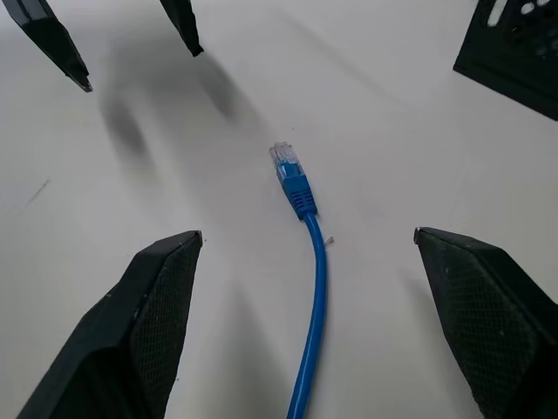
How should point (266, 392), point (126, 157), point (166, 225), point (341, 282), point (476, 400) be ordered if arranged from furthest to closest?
1. point (126, 157)
2. point (166, 225)
3. point (341, 282)
4. point (266, 392)
5. point (476, 400)

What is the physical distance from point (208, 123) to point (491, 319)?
0.179 metres

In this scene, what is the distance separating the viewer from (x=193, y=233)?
9.8 cm

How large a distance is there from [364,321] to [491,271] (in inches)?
2.60

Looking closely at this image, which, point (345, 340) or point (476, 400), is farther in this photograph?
point (345, 340)

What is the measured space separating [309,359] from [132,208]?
0.374ft

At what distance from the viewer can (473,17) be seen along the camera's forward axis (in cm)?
19.5

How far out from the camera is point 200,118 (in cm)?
21.2

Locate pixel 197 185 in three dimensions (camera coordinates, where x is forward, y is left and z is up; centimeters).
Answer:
(17.9, 4.0, 1.2)

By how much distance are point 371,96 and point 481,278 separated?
164 mm

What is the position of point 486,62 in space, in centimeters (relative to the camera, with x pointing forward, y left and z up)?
(20.1, -12.6, 8.7)

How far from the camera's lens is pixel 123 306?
0.204 feet

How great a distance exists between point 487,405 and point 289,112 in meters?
0.174

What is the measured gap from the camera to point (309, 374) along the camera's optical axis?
11.5cm

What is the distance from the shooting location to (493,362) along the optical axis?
0.216 ft

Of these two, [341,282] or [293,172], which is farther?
[293,172]

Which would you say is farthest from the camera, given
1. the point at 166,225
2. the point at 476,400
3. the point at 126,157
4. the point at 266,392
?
the point at 126,157

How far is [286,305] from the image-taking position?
0.445 ft

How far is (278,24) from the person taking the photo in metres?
0.274

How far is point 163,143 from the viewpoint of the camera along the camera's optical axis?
201mm

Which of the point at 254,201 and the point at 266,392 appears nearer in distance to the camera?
the point at 266,392

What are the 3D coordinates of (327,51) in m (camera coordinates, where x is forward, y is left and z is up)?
(0.243, -0.038, 0.111)

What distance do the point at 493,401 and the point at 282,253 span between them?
0.311 ft
